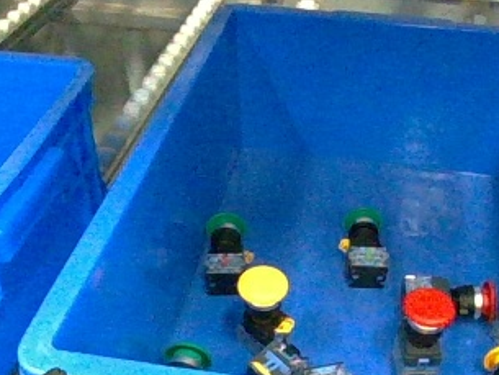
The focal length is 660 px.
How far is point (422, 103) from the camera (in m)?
0.69
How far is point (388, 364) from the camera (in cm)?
52.5
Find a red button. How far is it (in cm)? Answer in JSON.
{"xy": [426, 308], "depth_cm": 51.9}
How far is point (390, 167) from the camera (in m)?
0.75
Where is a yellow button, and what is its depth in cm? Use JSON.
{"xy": [262, 284], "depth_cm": 53.6}
